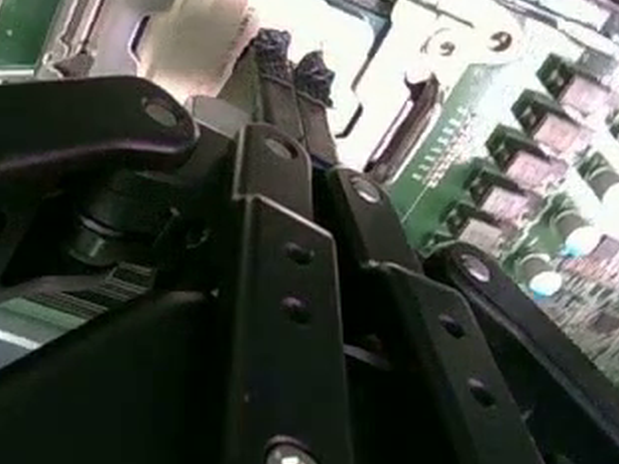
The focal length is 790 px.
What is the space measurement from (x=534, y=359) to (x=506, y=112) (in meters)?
0.09

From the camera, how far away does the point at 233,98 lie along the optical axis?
15.4 cm

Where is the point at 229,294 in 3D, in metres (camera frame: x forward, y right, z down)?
(0.084, -0.009, 0.006)

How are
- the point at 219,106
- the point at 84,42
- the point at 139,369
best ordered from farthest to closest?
the point at 84,42 > the point at 219,106 > the point at 139,369

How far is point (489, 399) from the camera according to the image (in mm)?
89

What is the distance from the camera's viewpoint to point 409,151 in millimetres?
179

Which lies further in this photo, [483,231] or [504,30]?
[483,231]

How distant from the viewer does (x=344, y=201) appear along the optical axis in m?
0.12

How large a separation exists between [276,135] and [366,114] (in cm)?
5.2

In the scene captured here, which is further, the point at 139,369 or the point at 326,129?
the point at 326,129

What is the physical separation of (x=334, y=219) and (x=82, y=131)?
0.131 ft

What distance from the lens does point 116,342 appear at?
0.08 metres

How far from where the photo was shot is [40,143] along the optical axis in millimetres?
90

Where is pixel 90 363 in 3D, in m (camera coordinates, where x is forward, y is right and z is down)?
(0.073, -0.020, 0.012)

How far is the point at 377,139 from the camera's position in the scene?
178mm

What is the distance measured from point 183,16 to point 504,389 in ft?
0.32

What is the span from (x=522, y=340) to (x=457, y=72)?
79 mm

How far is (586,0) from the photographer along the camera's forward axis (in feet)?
0.55

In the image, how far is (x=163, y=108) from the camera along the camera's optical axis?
0.12 metres

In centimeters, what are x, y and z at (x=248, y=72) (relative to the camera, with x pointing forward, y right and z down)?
(15.5, -1.2, -3.2)

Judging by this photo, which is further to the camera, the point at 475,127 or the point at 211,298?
the point at 475,127

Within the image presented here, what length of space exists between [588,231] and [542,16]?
0.181 ft

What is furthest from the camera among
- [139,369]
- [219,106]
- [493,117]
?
[493,117]
